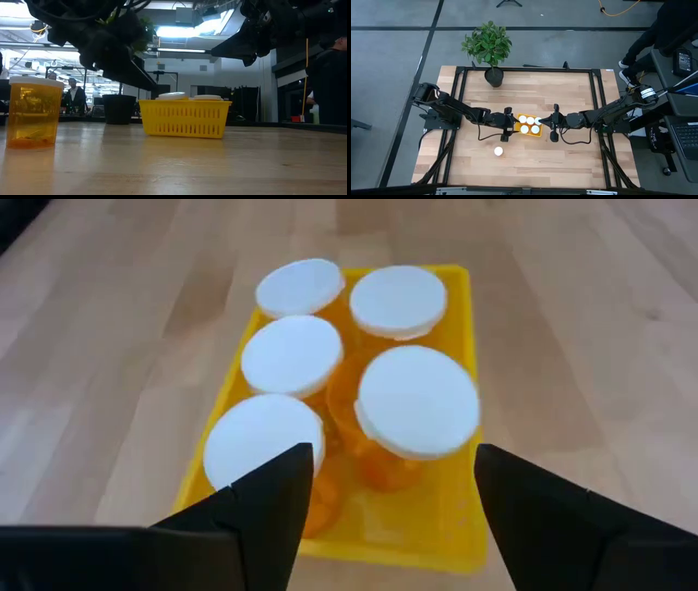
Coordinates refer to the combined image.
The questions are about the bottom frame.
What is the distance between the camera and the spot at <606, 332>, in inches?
8.6
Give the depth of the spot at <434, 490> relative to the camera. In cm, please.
17.5
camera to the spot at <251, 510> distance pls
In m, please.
0.065
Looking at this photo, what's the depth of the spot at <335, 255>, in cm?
30.0
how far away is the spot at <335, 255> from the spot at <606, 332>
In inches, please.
8.2
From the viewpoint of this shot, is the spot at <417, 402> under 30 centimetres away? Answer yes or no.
Yes.
